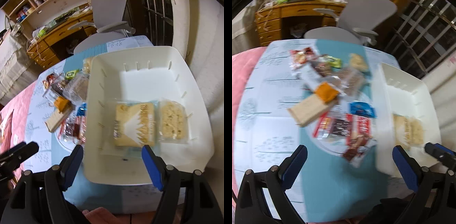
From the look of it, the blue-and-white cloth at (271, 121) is 9.0 inches from the camera.
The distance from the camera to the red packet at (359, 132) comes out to 10.3 inches.
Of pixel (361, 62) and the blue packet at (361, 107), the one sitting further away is pixel (361, 62).
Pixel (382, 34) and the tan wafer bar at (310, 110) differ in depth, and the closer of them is the tan wafer bar at (310, 110).
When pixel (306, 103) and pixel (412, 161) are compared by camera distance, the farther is pixel (306, 103).
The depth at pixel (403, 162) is 3.0 inches.
